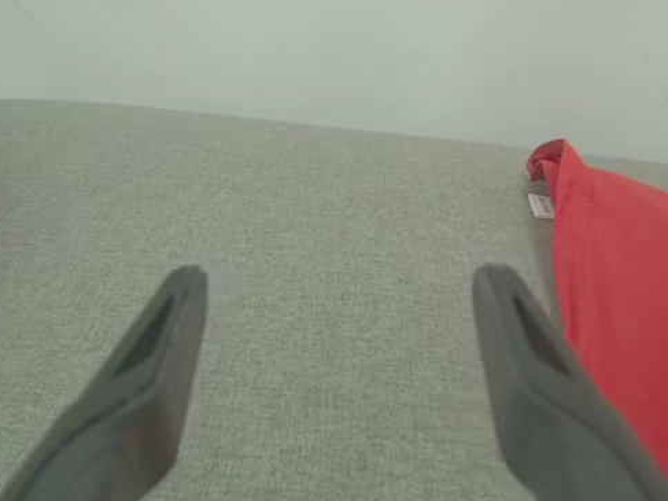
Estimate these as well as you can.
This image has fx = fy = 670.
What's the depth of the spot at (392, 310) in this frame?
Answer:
Approx. 26.1 cm
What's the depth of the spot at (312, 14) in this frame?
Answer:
Approx. 55.5 cm
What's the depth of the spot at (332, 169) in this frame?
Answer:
Approx. 36.6 cm
